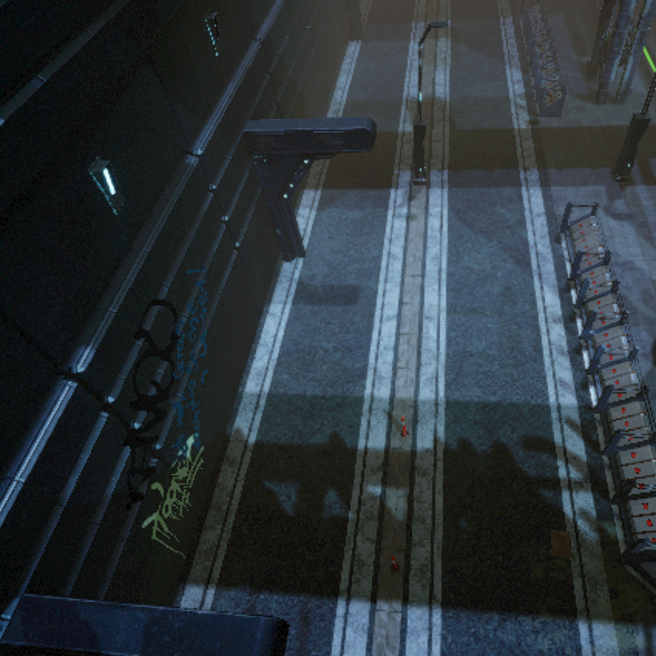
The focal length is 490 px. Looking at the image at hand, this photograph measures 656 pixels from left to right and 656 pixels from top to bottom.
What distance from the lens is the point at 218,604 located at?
11.1 metres

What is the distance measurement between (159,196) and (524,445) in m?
10.3

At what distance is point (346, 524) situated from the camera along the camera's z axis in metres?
11.7

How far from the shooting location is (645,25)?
18412mm

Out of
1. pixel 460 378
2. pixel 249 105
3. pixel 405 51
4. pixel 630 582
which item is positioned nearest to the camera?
pixel 630 582

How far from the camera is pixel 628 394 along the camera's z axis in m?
11.7

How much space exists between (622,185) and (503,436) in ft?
38.2

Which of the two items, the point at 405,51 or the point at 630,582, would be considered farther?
the point at 405,51

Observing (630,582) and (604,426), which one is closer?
(630,582)

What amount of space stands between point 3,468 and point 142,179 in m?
5.59

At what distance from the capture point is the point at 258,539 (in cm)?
1186

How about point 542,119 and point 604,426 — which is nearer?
point 604,426

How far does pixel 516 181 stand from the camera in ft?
61.3

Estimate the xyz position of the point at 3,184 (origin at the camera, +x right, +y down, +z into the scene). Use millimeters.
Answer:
(-4058, -1812, 6793)

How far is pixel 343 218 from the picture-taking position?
18.9 meters

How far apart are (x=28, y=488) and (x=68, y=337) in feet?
7.47

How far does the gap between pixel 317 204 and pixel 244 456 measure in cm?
1052

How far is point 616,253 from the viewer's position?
15536mm

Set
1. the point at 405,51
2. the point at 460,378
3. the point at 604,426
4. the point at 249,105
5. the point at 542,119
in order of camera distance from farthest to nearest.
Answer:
the point at 405,51 > the point at 542,119 > the point at 249,105 > the point at 460,378 > the point at 604,426

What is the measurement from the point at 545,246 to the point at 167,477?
44.4ft

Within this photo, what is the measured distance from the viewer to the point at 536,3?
26.9 metres

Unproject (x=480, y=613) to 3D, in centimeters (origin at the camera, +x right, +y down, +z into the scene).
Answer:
(323, 602, 999)

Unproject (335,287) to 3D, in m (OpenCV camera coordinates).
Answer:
(0.32, -1.34, 16.63)
